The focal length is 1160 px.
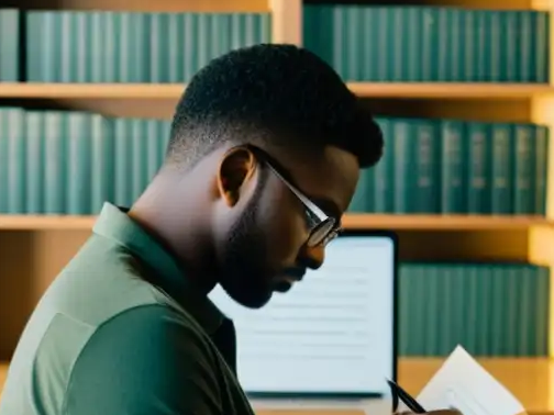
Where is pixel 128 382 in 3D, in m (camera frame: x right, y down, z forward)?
(-0.13, 0.15, 1.00)

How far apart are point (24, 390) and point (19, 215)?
147 cm

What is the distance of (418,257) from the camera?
9.30ft

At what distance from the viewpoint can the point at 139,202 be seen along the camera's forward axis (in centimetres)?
129

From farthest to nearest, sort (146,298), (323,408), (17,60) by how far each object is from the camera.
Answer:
(17,60) > (323,408) > (146,298)

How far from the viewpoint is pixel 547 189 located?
8.84 ft

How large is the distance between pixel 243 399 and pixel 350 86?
4.71 feet

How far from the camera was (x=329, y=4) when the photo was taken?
279 cm

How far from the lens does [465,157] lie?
262 cm

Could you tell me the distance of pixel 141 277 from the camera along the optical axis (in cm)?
116

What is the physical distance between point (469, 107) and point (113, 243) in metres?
1.78

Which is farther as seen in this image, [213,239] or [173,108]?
[173,108]

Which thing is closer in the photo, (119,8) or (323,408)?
(323,408)

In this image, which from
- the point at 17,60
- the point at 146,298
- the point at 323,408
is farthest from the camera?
the point at 17,60

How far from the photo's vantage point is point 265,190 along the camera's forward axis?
4.01 ft

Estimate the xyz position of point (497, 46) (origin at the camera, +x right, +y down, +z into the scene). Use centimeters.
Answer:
(50, -36, 264)

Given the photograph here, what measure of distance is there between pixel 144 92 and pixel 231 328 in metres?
1.10

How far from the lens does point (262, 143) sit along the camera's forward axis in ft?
4.02

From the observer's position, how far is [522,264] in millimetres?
2779

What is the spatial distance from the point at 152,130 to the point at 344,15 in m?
0.50

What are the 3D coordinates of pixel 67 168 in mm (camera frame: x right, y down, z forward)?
(-468, -87, 2565)

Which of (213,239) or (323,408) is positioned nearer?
(213,239)

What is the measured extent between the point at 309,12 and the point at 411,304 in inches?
27.3
